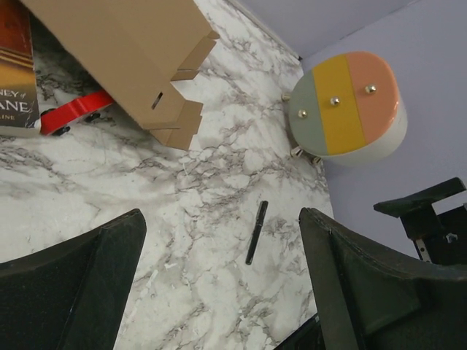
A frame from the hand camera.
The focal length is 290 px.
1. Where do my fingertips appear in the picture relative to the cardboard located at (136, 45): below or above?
Below
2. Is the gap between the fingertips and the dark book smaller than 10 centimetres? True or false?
False
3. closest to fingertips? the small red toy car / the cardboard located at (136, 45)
small red toy car
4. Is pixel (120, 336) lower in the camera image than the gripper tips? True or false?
True
